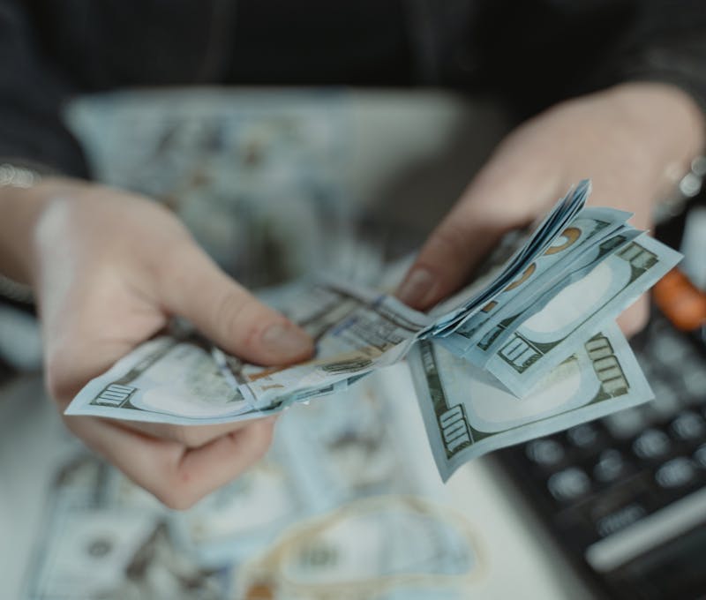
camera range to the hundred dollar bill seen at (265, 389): 28.7 centimetres
